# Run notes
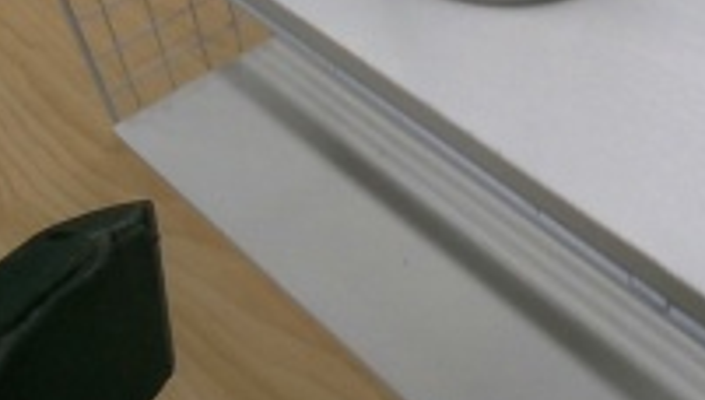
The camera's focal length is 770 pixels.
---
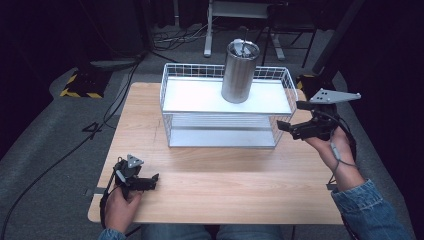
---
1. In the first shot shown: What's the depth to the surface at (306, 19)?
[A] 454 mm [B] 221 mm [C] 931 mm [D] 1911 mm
[B] 221 mm
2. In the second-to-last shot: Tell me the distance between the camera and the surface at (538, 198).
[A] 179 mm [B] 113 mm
[A] 179 mm
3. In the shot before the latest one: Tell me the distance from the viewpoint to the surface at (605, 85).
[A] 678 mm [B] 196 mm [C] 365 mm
[B] 196 mm
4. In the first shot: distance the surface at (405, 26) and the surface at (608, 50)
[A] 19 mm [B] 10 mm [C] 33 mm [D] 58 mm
[D] 58 mm
